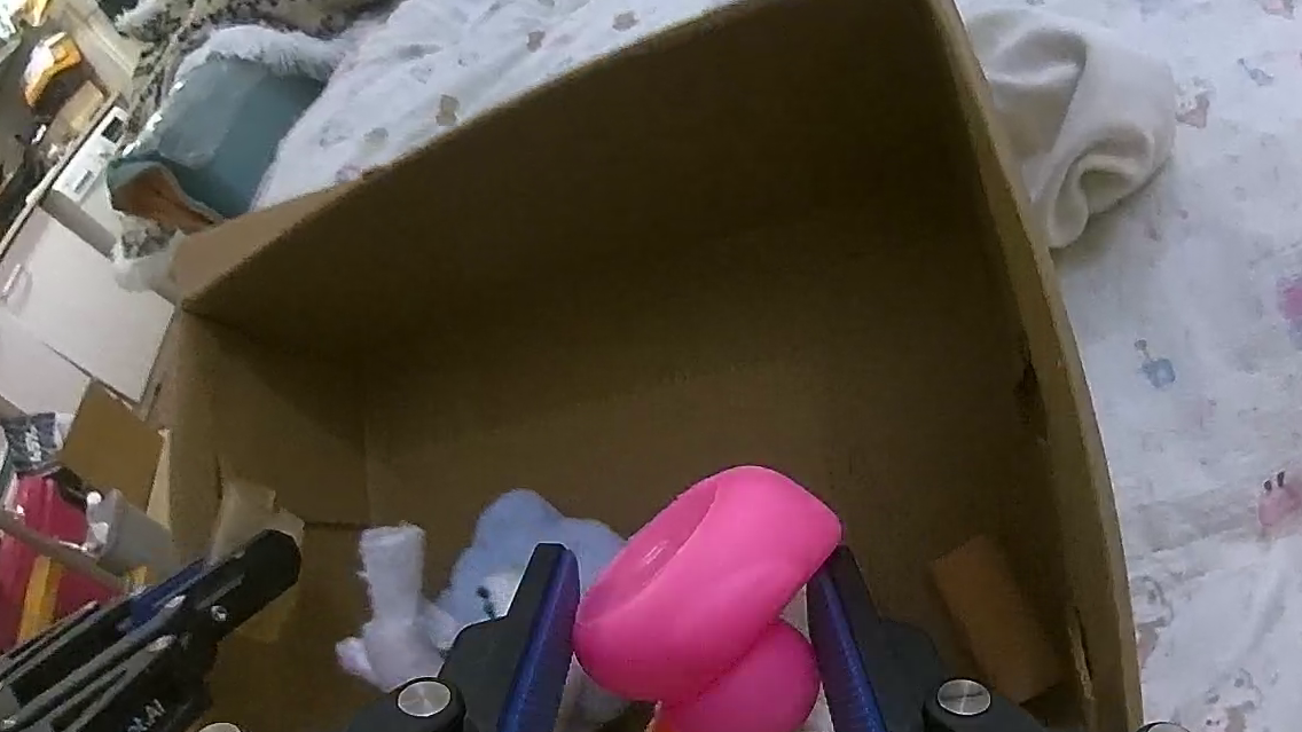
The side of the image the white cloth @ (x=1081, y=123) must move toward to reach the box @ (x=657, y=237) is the left.
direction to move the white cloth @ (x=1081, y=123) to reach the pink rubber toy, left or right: left
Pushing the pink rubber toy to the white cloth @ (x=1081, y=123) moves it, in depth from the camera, farther
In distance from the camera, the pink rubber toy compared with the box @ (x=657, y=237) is closer.
